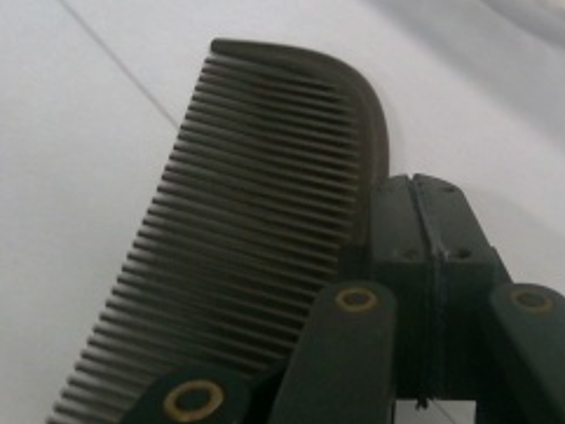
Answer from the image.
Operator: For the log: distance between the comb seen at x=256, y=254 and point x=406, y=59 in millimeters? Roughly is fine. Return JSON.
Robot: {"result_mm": 63}
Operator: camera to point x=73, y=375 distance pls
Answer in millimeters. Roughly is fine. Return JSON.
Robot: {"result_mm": 116}
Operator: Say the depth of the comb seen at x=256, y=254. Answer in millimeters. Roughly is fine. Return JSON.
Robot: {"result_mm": 98}
